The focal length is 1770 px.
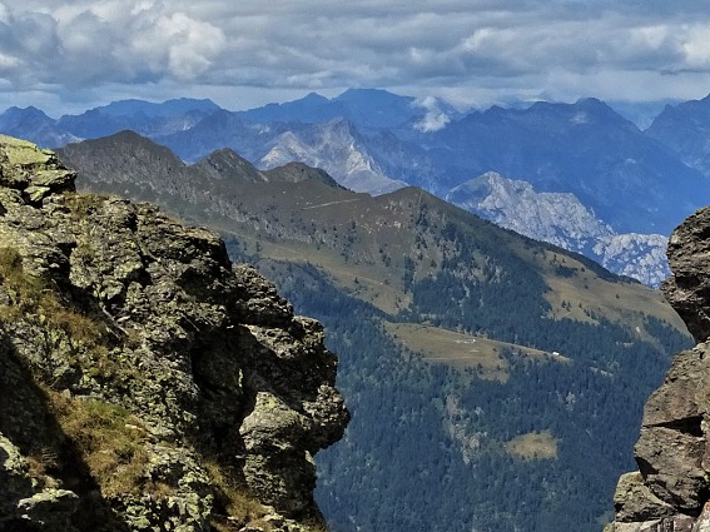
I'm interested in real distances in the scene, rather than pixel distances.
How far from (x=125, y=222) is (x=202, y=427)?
9.43 m

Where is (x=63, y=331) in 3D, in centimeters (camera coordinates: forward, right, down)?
(5522, -881, 200)

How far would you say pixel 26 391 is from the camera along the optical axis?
164ft

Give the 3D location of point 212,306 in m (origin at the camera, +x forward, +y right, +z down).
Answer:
(64.12, -5.04, 1.45)

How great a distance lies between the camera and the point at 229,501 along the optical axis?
5697 centimetres

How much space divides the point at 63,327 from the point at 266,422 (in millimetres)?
10025

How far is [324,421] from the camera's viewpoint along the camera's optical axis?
220 feet

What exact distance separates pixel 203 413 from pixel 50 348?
7.89 m

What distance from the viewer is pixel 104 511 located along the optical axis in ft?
160

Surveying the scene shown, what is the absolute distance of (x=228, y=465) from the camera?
6062cm

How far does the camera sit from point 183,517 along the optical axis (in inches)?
1992

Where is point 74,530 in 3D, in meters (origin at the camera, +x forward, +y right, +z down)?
(46.99, -7.25, 6.89)

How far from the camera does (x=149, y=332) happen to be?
198ft

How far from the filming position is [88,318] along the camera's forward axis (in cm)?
5729

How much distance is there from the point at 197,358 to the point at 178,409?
4.45 meters

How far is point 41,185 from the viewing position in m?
65.0

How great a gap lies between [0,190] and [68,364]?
1073 cm
